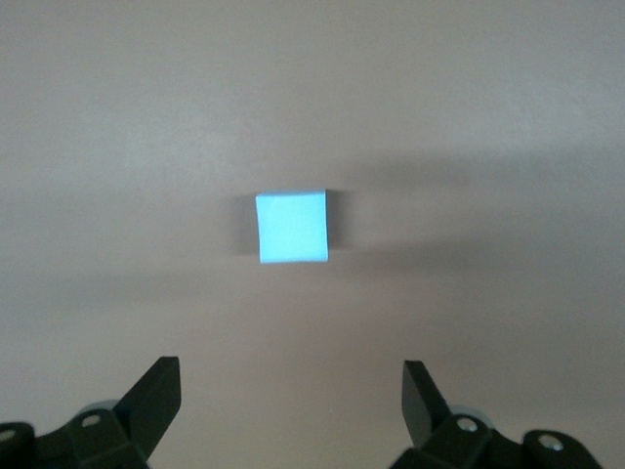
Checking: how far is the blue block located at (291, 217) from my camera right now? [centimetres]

32.4 centimetres or so.

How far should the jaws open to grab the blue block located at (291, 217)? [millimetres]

It measures about 58 millimetres.

